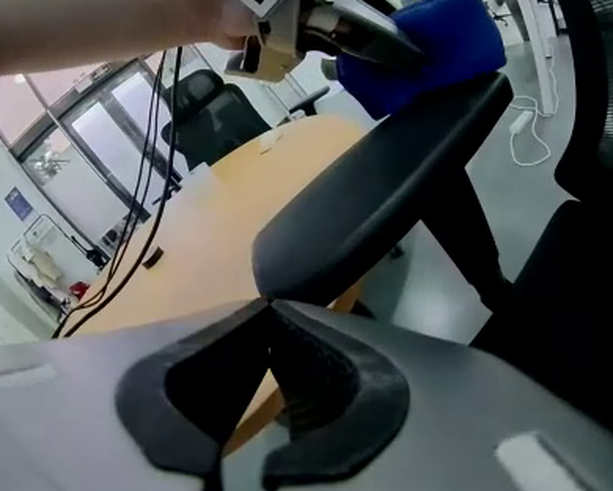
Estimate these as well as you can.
<question>How far back from the lens is the cloth seen at <429, 41>, in metres? Just the number.</question>
<answer>0.13</answer>
<question>The armrest seen at <382, 191> is less than 0.3m from camera, true? Reply YES or NO.</question>
<answer>YES</answer>
<question>depth of the spot at <143, 59>
Report lengths in metres. Just the number.</question>
<answer>2.45</answer>
<question>0.09m — is the spot at <455, 129> closer than that to the camera? Reply YES or NO.</question>
<answer>NO</answer>
<question>Guess how far the spot at <113, 166> is from the lens. Report lengths in metres. Just the number.</question>
<answer>2.88</answer>
<question>Checking: how far is the spot at <115, 82> from my camera right now, in metres? Just the number.</question>
<answer>2.39</answer>
<question>From where this photo was taken, how far away is the spot at <71, 213>, in metres? Just the number.</question>
<answer>2.76</answer>
